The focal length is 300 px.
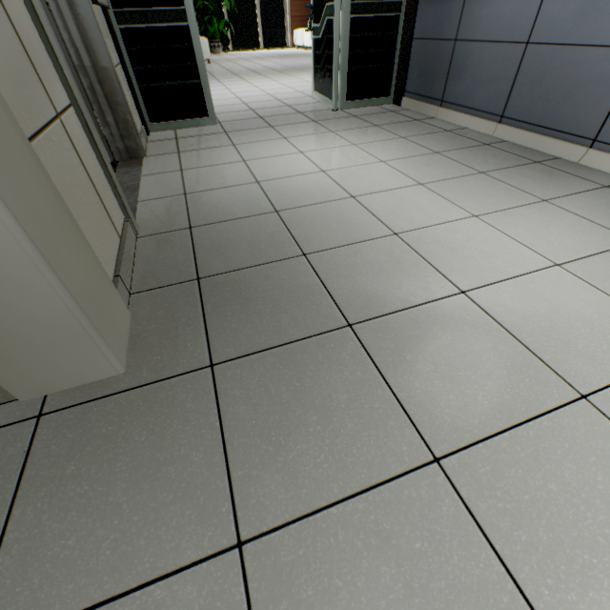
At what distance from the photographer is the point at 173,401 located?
92cm

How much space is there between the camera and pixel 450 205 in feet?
5.90

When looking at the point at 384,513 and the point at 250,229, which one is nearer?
the point at 384,513

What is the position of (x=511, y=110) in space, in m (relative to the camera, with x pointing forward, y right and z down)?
(2.59, 1.75, -1.65)

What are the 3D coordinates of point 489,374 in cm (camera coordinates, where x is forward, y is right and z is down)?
(95, 57, 21)

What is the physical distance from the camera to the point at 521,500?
0.70 metres

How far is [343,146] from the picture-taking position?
2719 mm

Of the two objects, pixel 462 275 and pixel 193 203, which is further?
pixel 193 203

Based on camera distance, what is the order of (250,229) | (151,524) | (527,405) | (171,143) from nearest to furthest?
(151,524) < (527,405) < (250,229) < (171,143)

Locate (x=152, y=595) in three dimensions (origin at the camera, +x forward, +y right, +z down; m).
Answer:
(0.60, -0.30, 0.57)

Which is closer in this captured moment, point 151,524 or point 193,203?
point 151,524

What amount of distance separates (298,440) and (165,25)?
3.83 m

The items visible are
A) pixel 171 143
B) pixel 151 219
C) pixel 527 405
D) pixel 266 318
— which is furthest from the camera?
pixel 171 143

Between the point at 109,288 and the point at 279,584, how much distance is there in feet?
3.22

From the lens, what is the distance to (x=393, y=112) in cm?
361

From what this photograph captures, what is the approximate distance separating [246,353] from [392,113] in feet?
12.2

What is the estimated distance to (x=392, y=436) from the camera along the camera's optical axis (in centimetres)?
82

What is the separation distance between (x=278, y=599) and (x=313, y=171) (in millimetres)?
2322

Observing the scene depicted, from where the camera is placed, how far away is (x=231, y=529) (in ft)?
2.22

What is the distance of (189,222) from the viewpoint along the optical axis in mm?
1756

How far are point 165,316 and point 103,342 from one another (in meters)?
0.29

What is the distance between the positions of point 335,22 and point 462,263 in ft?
11.2

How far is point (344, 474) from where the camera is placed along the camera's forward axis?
29.6 inches
